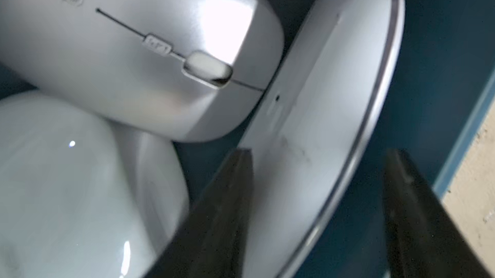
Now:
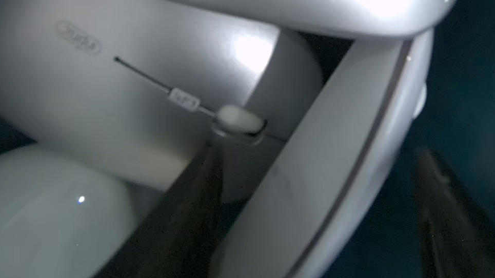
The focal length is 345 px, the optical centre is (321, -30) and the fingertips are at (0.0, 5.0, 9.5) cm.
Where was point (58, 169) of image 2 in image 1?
[55, 112]
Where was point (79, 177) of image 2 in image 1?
[73, 119]
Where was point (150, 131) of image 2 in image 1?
[130, 75]
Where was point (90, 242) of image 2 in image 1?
[85, 178]
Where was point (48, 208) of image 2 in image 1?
[48, 148]
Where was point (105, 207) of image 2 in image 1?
[95, 145]
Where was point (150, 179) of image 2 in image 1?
[129, 118]
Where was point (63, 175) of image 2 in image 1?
[59, 117]
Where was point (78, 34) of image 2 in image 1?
out of view
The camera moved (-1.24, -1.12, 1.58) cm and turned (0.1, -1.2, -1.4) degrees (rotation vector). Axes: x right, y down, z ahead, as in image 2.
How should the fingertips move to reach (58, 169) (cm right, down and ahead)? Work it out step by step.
Same point in image 1: (55, 112)
Lens distortion: small
With the camera's turn undone = (55, 112) rotated by (-0.1, 1.2, 1.4) degrees = (63, 104)
Parallax in y = 104 - 169 = -65 px
Pixels from centre = 104 - (-30) = 134 px
Depth = (focal length · move down - pixels from centre · move ahead) / parallax = (345 · (-1.12) - 134 · 1.58) / (-65) = (-386.4 - 211.72) / (-65) = -598.12 / (-65) = 9.2 cm
Right of the camera ≈ -7.0 cm
Down from the camera ≈ 5.0 cm
Offset = (right, down, depth) - fingertips = (-7.0, 5.0, 9.2) - (0.0, 5.0, 9.5) = (-7.0, 0.0, -0.3) cm
Between the fingers? no
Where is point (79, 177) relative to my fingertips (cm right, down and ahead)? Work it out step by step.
Same point in image 1: (73, 119)
Lens distortion: small
With the camera's turn undone = (73, 119) rotated by (-0.1, 1.2, 1.4) degrees = (80, 112)
Parallax in y = 112 - 177 = -65 px
Pixels from centre = 112 - (-30) = 142 px
Depth = (focal length · move down - pixels from centre · move ahead) / parallax = (345 · (-1.12) - 142 · 1.58) / (-65) = (-386.4 - 224.36) / (-65) = -610.76 / (-65) = 9.4 cm
Right of the camera ≈ -6.6 cm
Down from the camera ≈ 5.3 cm
Offset = (right, down, depth) - fingertips = (-6.6, 5.3, 9.4) - (0.0, 5.0, 9.5) = (-6.6, 0.3, -0.1) cm
Between the fingers? no
